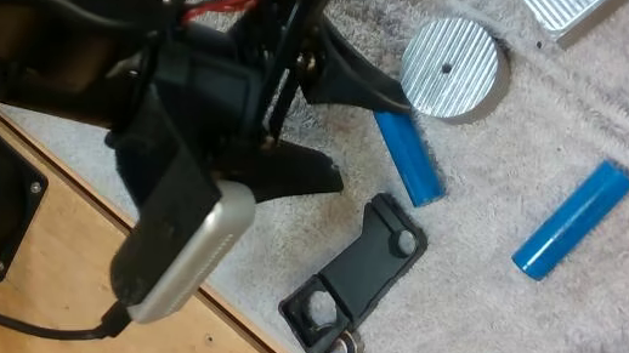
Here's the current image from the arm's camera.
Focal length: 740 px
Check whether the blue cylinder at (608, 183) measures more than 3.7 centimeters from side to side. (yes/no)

No

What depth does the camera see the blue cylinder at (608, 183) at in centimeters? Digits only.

34

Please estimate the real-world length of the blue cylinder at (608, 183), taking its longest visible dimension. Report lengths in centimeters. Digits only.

7

